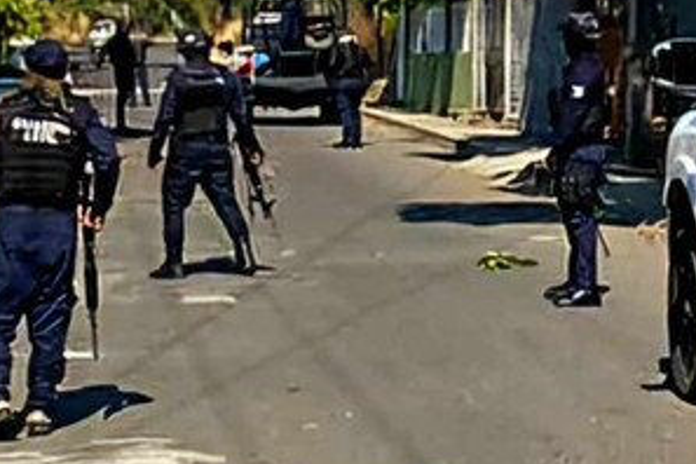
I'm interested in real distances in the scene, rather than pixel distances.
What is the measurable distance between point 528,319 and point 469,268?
350cm

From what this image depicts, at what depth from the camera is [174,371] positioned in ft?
43.4

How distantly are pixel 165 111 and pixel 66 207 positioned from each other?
6.76m

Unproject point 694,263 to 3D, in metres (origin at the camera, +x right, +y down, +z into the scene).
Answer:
(1.72, 0.16, 11.62)

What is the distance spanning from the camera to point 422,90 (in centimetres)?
5198

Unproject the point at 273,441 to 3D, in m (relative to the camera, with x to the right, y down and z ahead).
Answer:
(-0.34, 0.96, 10.89)

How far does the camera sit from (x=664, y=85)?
1161 centimetres

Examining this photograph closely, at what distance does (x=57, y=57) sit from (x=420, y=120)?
116 ft

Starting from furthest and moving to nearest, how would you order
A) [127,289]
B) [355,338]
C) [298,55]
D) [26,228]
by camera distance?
[298,55]
[127,289]
[355,338]
[26,228]

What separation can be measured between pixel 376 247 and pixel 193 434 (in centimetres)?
958

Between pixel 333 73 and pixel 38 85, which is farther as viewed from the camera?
pixel 333 73

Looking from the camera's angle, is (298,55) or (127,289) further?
(298,55)

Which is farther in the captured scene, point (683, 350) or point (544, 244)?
point (544, 244)

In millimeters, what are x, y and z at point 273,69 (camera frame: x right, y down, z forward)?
(-1485, -3226, 46777)

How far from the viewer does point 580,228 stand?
15.5m

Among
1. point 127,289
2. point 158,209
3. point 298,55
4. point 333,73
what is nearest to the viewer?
point 127,289

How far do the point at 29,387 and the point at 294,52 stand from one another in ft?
116

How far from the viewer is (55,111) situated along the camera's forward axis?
10.9m

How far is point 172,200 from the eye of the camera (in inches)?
701

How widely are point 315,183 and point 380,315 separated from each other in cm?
1276

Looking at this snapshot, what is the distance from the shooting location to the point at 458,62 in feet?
156

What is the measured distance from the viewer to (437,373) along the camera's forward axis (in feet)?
42.5

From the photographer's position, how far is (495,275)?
715 inches
